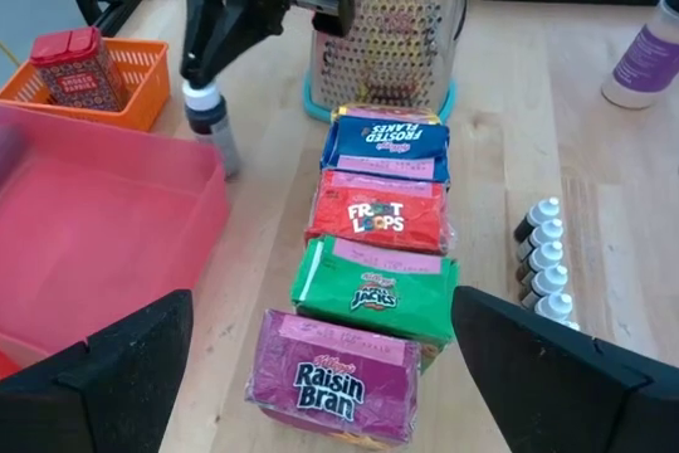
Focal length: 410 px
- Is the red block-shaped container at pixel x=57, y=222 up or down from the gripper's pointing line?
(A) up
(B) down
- (B)
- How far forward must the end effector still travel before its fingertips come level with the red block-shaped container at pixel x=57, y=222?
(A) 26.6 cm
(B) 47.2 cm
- (A)
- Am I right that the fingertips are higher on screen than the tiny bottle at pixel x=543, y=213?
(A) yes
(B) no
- (B)
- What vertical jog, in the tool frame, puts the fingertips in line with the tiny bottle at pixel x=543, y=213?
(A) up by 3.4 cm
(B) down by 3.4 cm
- (B)
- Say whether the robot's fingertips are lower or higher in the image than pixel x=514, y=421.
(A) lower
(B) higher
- (B)
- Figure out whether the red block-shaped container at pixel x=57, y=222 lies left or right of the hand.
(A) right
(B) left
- (B)
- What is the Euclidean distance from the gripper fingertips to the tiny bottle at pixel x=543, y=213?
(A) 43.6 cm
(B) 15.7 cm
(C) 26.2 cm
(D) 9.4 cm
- (C)
